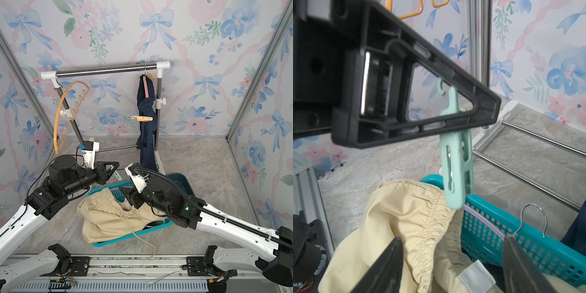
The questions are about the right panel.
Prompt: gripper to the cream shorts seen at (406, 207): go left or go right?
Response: left

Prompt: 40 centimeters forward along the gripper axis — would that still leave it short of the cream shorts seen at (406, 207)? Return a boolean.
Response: false

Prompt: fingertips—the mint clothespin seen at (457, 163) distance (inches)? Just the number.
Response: 1.7

